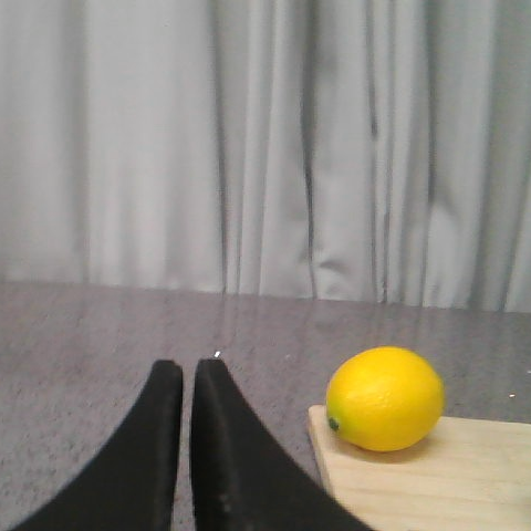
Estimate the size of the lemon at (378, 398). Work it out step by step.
Physical size ≈ 7.8 cm
Edge pixels: (326, 398), (444, 398)
Apparent size = 444 − 326 = 118 px
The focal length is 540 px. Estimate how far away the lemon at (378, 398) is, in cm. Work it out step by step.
Distance from the camera = focal length × physical size ÷ apparent size = 540 × 7.8 ÷ 118 = 35.7 cm
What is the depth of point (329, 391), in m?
0.38
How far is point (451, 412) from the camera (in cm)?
48.0
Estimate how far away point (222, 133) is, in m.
0.72
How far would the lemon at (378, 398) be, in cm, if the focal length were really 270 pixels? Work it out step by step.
Distance from the camera = focal length × physical size ÷ apparent size = 270 × 7.8 ÷ 118 = 17.8 cm
